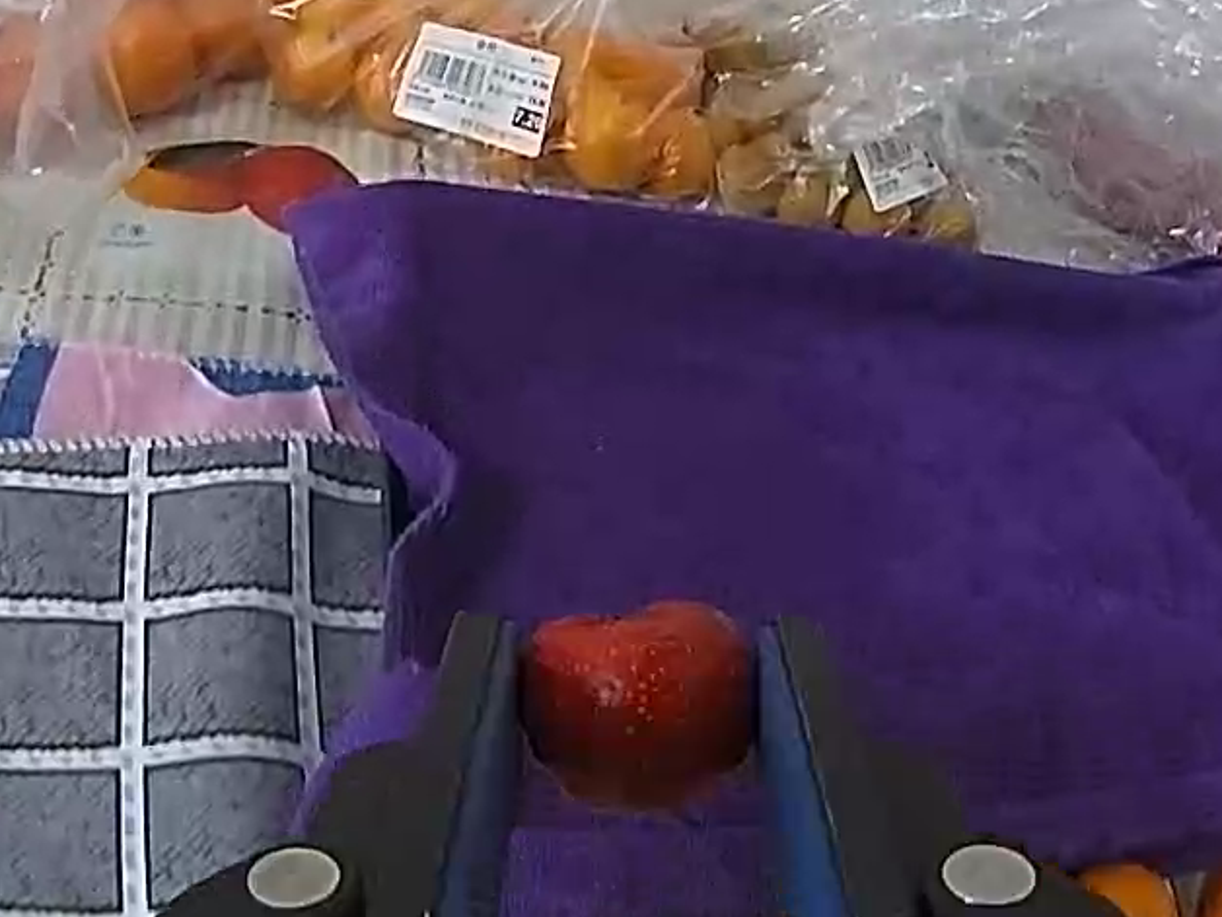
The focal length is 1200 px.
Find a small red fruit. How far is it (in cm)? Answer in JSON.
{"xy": [637, 711], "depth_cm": 11.6}
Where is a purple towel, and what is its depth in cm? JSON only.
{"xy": [1069, 526], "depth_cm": 35.6}
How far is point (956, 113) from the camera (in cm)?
42.9
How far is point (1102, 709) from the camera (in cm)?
30.5
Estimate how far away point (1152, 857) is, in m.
0.26
